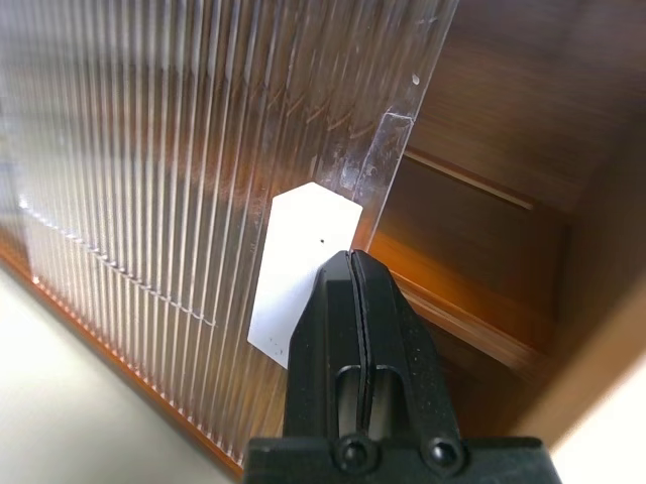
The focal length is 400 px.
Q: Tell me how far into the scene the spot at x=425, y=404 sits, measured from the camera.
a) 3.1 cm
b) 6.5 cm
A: b) 6.5 cm
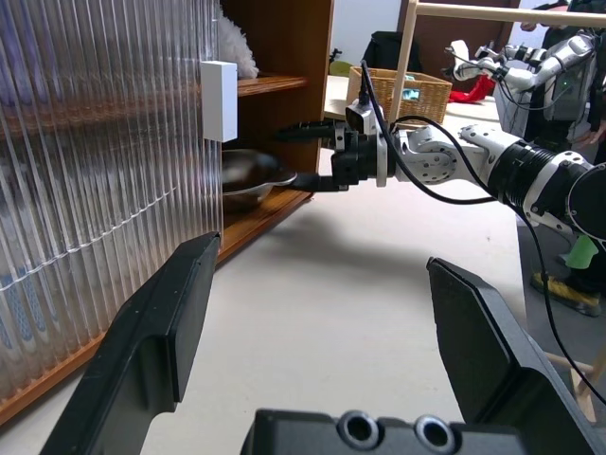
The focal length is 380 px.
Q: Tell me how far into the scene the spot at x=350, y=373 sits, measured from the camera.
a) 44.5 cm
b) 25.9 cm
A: b) 25.9 cm
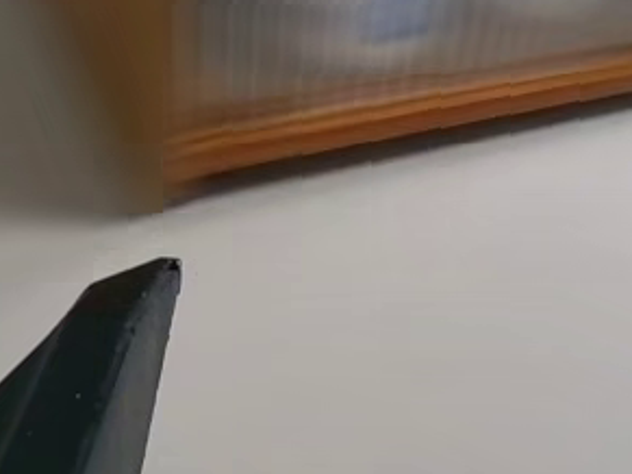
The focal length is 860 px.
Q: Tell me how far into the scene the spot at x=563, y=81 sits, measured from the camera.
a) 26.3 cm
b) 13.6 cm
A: a) 26.3 cm
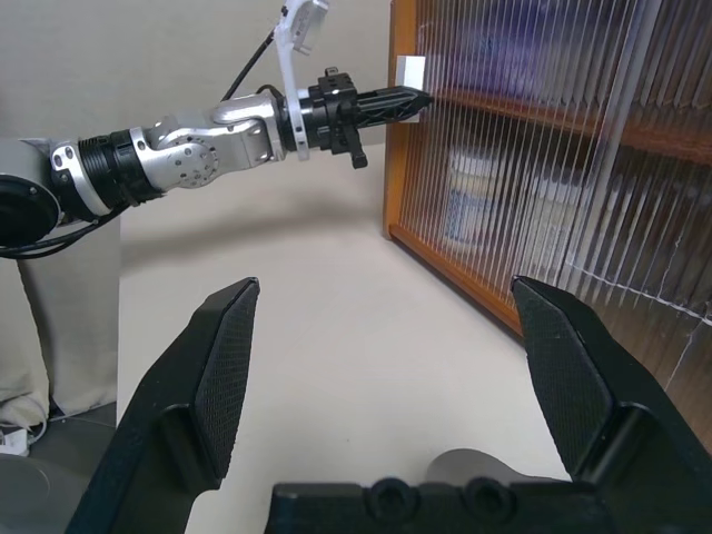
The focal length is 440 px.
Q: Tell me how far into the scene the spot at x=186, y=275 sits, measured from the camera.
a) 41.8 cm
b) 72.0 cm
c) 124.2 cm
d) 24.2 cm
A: a) 41.8 cm
